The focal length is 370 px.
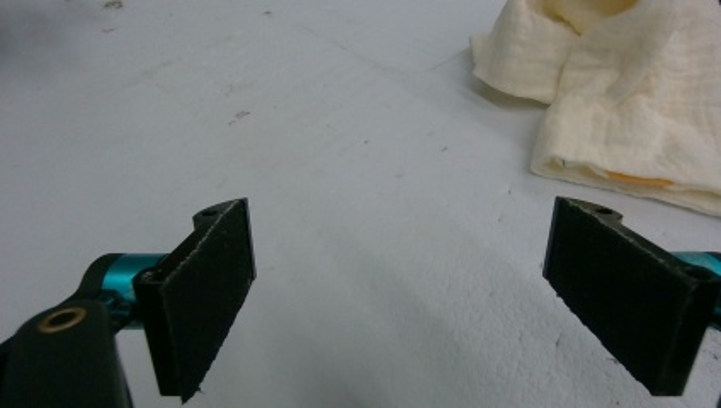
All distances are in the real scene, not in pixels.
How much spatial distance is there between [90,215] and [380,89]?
0.180 meters

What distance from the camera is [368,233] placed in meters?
0.171

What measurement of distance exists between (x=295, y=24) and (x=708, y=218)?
0.987 feet

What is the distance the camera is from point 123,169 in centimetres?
20.6

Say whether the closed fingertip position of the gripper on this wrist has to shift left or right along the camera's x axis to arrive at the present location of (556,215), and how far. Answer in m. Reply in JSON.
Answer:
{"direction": "right", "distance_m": 0.043}

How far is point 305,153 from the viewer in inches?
8.17

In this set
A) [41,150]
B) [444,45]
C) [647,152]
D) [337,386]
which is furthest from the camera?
[444,45]

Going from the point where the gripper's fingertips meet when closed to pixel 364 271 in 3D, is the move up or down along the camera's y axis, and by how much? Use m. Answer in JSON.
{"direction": "down", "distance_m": 0.022}

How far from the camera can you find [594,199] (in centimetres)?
18.0

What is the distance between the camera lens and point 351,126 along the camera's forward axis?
221 mm

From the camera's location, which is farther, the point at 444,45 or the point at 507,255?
the point at 444,45

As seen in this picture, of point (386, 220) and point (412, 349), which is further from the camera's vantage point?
point (386, 220)

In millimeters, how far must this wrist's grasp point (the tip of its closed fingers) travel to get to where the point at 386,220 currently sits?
64

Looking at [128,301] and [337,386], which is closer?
[128,301]

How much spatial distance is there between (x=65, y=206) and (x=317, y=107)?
0.147 metres

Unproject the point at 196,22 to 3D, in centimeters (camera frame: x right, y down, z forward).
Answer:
(-14.2, -15.7, 32.0)

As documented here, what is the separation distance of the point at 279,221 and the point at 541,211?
0.125 metres

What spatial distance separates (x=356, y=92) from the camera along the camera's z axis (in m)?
0.243

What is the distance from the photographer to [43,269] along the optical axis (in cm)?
16.6

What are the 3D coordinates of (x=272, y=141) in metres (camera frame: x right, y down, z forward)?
(-0.051, -0.036, 0.215)

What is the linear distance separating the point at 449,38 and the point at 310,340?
0.247 meters

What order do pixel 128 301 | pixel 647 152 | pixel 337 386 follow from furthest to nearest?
pixel 647 152 > pixel 337 386 > pixel 128 301

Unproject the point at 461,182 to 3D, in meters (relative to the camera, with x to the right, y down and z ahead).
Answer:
(0.052, -0.011, 0.190)

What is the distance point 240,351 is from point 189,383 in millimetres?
76

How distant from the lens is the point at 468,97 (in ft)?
0.770

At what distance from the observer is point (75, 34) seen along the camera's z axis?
316mm

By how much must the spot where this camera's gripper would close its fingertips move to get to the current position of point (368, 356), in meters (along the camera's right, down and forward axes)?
(-0.006, 0.050, 0.024)
